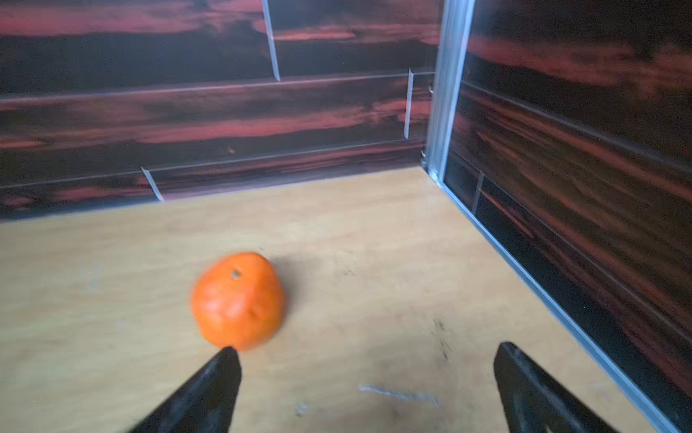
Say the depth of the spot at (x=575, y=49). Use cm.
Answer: It's roughly 24.8 cm from the lens.
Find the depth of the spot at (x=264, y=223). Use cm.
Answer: Roughly 39.6 cm.
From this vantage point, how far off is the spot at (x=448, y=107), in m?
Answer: Depth: 0.450 m.
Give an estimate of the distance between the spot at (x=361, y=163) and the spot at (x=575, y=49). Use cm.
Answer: Approximately 32.8 cm.
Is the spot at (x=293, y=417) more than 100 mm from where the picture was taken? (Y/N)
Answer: Y
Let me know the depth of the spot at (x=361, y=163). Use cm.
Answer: It's about 50.2 cm away.
